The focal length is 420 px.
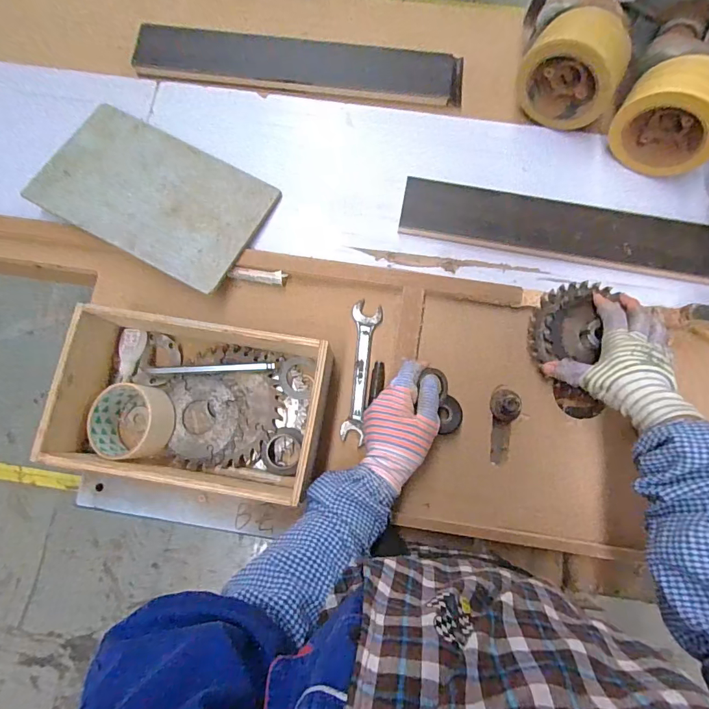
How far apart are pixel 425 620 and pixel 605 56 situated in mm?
590

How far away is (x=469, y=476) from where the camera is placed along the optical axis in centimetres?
49.9

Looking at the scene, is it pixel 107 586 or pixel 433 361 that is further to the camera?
pixel 107 586

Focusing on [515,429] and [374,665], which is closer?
[374,665]

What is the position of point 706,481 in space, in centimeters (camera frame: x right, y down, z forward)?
(28.5, 10.3, 33.9)

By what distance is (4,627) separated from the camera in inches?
46.89

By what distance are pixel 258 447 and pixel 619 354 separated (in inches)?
16.00

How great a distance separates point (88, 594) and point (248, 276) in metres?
1.231

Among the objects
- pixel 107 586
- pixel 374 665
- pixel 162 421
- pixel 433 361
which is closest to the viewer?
pixel 374 665

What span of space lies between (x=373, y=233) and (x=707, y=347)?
1.428 ft

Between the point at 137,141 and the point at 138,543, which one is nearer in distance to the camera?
the point at 137,141

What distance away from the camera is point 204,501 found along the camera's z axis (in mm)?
515

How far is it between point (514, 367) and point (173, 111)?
1.853 feet

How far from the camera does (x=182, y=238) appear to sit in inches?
20.59

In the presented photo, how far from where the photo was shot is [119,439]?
1.644 feet

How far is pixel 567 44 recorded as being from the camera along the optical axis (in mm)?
479

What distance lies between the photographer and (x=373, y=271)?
0.536 meters

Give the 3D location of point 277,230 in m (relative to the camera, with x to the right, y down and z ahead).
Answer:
(-0.100, -0.161, 0.545)

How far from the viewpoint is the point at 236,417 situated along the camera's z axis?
1.610 feet

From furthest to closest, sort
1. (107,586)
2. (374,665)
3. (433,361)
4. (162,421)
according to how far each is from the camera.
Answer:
(107,586), (433,361), (162,421), (374,665)

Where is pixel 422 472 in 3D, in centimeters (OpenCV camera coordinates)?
(8.1, 13.9, 49.5)

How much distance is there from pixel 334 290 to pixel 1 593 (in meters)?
1.410

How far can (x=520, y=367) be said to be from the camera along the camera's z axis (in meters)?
0.519
